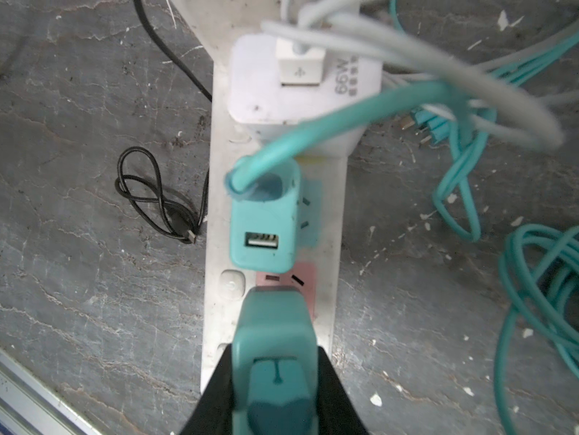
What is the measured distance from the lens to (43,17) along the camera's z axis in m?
0.181

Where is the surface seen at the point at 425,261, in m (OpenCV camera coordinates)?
(0.084, 0.026, 0.155)

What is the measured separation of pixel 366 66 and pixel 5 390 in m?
0.369

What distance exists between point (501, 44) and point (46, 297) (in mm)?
365

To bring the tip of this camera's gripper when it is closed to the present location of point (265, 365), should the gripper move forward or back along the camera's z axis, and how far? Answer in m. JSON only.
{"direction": "back", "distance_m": 0.025}

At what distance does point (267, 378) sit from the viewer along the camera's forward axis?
0.217 feet

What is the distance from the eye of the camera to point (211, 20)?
9.1cm

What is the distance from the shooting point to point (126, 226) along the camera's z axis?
182 mm

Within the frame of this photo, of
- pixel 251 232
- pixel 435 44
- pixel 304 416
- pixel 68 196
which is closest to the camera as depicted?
pixel 304 416

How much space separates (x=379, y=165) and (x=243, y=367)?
0.427 feet

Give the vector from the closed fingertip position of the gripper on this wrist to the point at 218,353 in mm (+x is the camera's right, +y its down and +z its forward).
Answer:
(-37, 25, 49)

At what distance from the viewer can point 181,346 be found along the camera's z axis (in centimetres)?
18.2

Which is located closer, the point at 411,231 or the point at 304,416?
the point at 304,416

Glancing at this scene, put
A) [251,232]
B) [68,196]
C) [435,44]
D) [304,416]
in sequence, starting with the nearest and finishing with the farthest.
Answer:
[304,416] < [251,232] < [435,44] < [68,196]

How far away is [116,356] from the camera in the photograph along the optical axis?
0.625ft

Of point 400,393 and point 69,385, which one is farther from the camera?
point 69,385

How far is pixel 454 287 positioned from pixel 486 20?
0.144m

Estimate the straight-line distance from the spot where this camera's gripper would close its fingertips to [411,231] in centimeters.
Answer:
11.0

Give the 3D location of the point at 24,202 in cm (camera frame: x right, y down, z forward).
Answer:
(-22.5, -1.2, 19.4)

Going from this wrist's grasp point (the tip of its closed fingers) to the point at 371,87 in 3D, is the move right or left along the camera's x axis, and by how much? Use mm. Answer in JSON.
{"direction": "right", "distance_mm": 31}

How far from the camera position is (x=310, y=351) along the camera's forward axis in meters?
0.073

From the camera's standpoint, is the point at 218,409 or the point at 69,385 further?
the point at 69,385

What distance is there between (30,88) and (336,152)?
252 millimetres

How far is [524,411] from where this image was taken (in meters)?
0.153

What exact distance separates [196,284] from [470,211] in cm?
18.2

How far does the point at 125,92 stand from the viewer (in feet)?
0.576

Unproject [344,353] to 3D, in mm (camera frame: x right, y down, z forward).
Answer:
(36, 86, 165)
